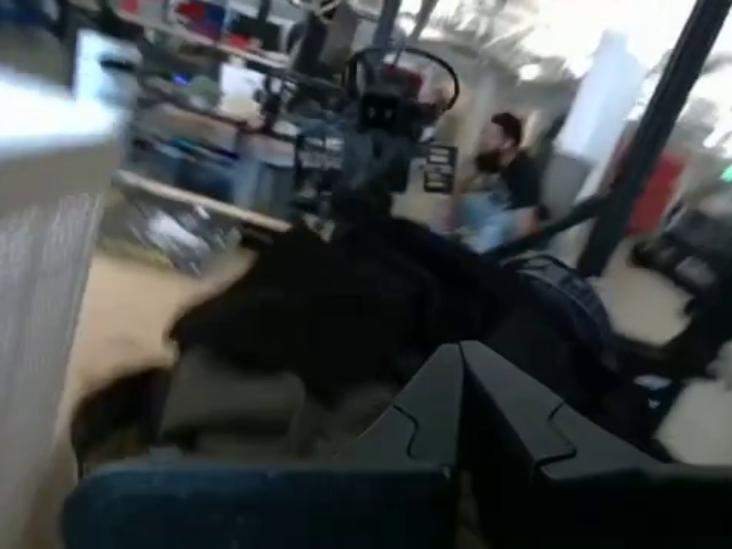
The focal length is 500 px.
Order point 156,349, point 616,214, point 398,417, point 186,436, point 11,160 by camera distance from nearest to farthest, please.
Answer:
point 398,417 < point 11,160 < point 186,436 < point 156,349 < point 616,214

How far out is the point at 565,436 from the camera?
0.062m

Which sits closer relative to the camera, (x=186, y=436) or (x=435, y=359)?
(x=435, y=359)

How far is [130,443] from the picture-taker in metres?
0.297

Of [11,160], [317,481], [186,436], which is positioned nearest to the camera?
[317,481]

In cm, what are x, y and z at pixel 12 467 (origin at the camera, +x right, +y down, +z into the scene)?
(-14.2, 7.8, 21.0)

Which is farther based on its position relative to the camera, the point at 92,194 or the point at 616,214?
the point at 616,214

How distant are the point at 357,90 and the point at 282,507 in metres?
0.542

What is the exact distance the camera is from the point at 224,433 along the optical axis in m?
0.274

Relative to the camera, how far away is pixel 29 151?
154 millimetres

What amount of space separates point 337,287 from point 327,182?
222 mm

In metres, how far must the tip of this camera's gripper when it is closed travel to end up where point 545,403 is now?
0.037

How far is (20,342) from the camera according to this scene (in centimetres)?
18.3

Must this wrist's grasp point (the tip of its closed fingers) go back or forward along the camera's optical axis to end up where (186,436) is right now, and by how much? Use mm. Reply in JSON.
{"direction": "forward", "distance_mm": 163}

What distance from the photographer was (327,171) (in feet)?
1.792

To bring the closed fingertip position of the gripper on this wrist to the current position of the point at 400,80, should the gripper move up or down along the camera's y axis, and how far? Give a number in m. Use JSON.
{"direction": "up", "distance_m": 0.232}

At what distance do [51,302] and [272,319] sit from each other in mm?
145

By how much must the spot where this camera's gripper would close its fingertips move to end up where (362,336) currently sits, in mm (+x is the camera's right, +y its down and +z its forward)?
(-22, 21, 223)

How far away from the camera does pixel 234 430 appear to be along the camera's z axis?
0.901 ft

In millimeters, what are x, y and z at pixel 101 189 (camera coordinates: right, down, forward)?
(-102, -33, 200)

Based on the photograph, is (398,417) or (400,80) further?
(400,80)

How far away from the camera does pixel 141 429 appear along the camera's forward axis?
30.3cm

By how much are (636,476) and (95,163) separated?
0.666ft

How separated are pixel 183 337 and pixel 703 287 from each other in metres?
0.779

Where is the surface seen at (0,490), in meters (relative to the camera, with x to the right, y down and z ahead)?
(-0.145, 0.086, 0.208)

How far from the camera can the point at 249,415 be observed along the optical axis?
0.277 meters
